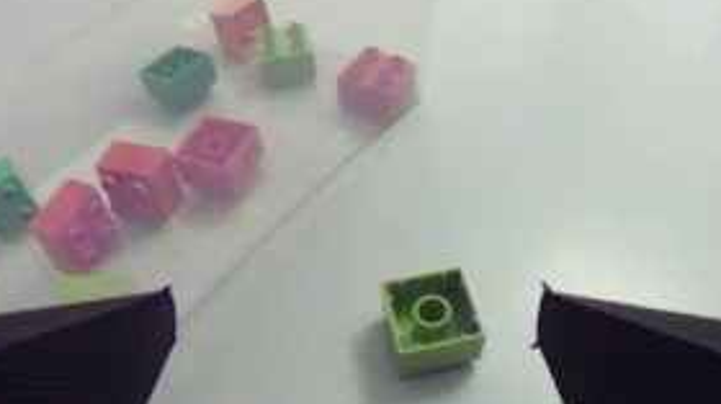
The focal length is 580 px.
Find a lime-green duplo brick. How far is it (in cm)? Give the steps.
Position in the image: (433, 317)
Edges: (389, 330), (474, 313)
Size in pixels = √((474 - 389)² + (330 - 313)²) = 87 px
Physical size ≈ 3.3 cm
Depth = focal length × physical size / size in pixels = 580 × 3.3 / 87 = 22.0 cm
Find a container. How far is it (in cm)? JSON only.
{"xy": [14, 9], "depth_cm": 10.6}
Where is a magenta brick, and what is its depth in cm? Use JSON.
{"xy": [220, 150], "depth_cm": 20.4}
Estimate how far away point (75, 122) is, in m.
0.142
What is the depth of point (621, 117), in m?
0.305
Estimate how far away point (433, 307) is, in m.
0.208
